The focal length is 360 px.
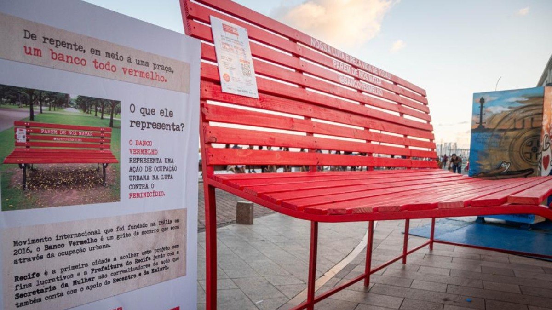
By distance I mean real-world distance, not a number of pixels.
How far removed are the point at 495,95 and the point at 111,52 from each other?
7906 mm

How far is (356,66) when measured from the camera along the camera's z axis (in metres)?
3.77

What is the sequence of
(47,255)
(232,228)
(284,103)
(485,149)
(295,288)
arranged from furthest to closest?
(485,149), (232,228), (295,288), (284,103), (47,255)

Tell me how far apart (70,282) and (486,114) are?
8.14 m

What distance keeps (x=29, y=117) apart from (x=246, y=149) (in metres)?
1.20

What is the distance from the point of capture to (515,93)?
714 centimetres

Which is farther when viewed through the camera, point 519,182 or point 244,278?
point 244,278

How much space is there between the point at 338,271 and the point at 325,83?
7.57ft

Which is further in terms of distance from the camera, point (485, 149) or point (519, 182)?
point (485, 149)

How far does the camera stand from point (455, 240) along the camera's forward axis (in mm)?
5906

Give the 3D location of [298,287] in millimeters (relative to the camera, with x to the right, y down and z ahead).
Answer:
(234, 1391, 3766)

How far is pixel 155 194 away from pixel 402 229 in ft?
20.1

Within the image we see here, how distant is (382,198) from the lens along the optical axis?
181 centimetres

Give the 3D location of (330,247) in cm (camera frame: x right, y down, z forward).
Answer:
(82, 141, 548)

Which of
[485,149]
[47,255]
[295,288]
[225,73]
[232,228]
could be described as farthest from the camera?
[485,149]

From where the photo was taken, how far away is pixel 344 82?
11.4 feet

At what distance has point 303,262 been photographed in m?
4.67

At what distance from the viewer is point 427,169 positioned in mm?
4844

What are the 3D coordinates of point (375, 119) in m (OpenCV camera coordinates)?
(1.10, -0.40, 3.99)

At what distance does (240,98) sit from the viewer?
228cm

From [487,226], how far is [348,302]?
5.35 meters

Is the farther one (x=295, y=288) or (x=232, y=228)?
(x=232, y=228)

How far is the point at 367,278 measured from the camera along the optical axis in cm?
369
